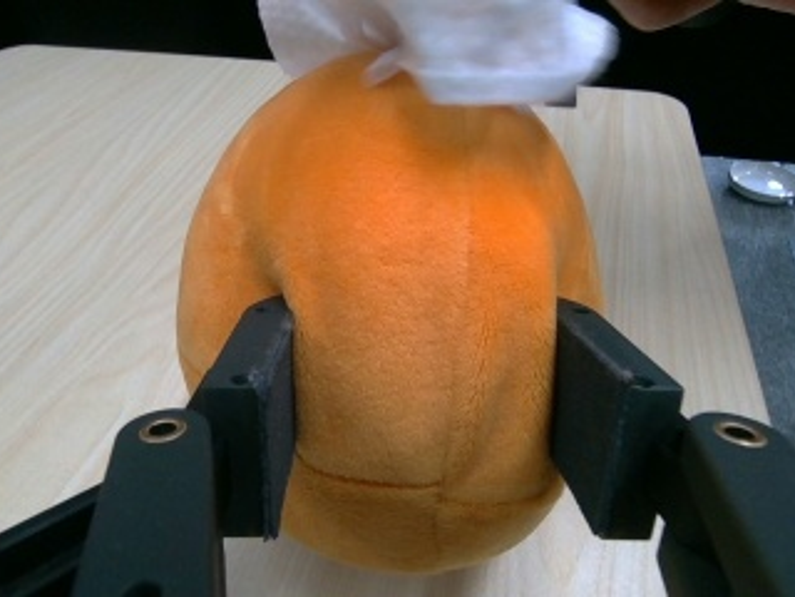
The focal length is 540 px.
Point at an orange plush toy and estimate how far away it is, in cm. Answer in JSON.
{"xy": [413, 287], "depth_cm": 8.4}
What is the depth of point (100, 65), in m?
0.467
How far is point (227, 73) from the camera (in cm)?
43.9
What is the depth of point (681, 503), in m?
0.069
